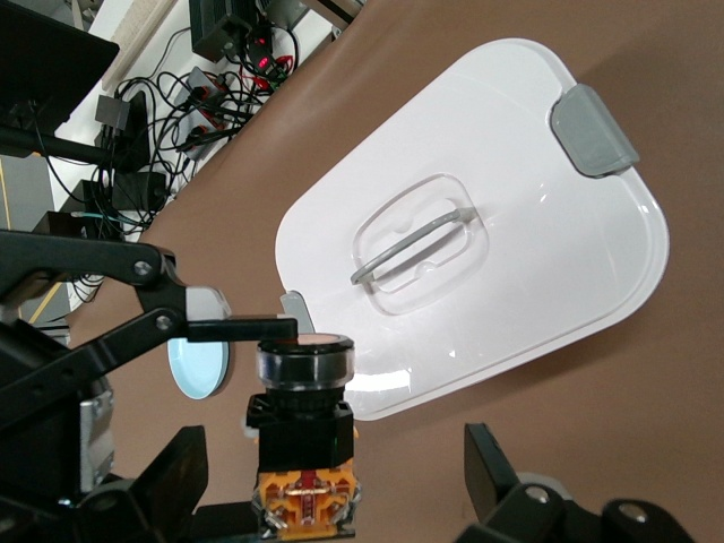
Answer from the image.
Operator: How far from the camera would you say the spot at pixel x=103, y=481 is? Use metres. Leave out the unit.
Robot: 0.153
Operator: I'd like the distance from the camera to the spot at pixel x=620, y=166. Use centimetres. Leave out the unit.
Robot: 28.0
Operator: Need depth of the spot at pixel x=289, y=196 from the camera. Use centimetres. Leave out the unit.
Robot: 68.6
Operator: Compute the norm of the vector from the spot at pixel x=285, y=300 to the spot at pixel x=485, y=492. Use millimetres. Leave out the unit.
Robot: 358
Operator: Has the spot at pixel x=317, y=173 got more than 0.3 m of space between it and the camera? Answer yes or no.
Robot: yes
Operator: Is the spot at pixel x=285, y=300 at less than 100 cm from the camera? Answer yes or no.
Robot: yes
